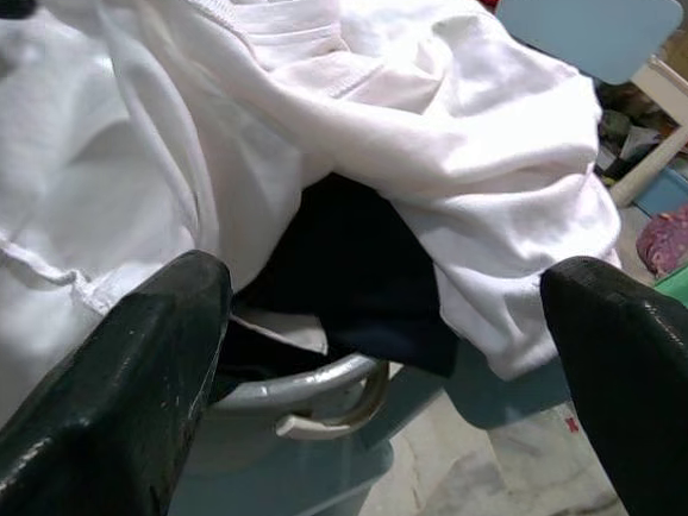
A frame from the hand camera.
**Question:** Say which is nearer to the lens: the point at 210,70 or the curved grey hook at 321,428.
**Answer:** point at 210,70

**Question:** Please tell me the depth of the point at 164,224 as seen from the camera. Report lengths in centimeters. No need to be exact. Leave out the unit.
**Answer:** 20

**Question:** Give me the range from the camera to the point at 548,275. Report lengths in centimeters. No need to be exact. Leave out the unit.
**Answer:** 10

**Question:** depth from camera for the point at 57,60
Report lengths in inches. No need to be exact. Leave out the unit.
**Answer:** 8

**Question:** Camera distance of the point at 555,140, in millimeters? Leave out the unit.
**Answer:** 284

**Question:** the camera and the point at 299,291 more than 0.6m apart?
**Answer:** No.

